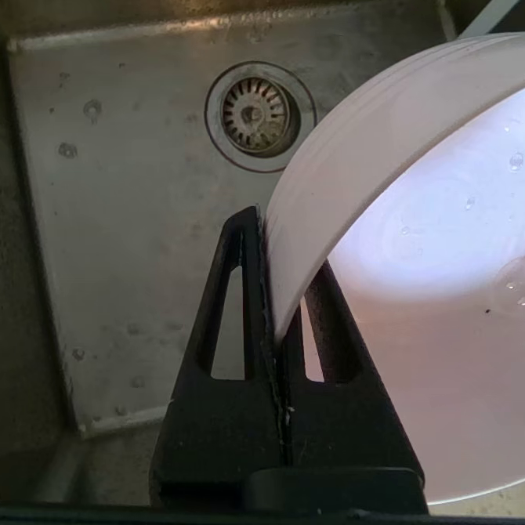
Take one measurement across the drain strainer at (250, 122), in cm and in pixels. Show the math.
Real size ≈ 11.5 cm
Opposite edges: (226, 158), (287, 71)
Apparent size = √((287 − 226)² + (158 − 71)²) = 106 px
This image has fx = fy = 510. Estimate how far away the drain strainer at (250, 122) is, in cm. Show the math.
Distance = focal length × real size ÷ apparent size = 510 × 11.5 ÷ 106 = 55.3 cm
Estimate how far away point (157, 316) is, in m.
0.48
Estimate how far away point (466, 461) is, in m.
0.16
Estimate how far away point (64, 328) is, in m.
0.46
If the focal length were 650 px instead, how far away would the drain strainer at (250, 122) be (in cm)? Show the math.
Distance = focal length × real size ÷ apparent size = 650 × 11.5 ÷ 106 = 70.5 cm
